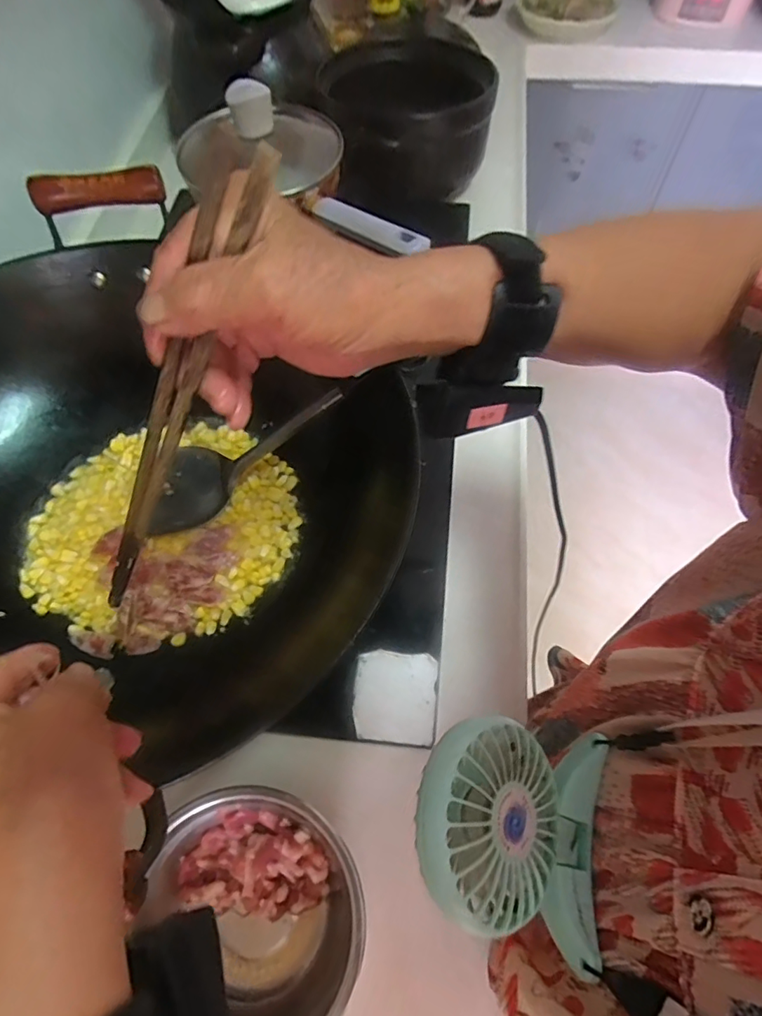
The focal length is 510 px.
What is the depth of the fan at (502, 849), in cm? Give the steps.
Opposite edges: (589, 732), (589, 983)
Physical size ~ 10.5 cm
Size in the image = 983 - 732 = 251 px
Distance from the camera = focal length * physical size / size in the image = 510 * 10.5 / 251 = 21.3 cm
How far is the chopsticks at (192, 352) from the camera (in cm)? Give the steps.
Opposite edges: (237, 144), (108, 601)
Physical size ~ 22.6 cm
Size in the image = sqrt((237 - 108)**2 + (601 - 144)**2) = 475 px
Distance from the camera = focal length * physical size / size in the image = 510 * 22.6 / 475 = 24.3 cm
